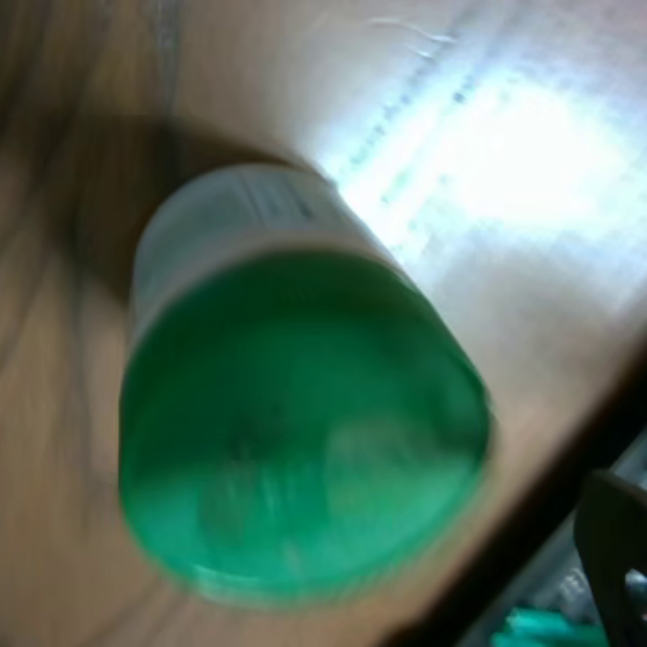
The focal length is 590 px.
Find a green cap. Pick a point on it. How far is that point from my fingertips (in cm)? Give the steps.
Where the fingertips would meet: pixel (266, 535), depth ≈ 9.5 cm
Green cap: pixel (306, 412), depth ≈ 8.7 cm
Ahead = object depth - fingertip depth = 8.7 - 9.5 = -0.8 cm
Right of the fingertips ≈ 0.6 cm
Down from the fingertips ≈ -2.1 cm
Total distance = √(ahead² + right² + down²) = √((-0.8)² + 0.6² + (-2.1)²) = 2.3 cm
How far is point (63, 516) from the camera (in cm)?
21.0
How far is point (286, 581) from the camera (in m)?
0.10
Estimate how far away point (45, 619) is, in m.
0.24
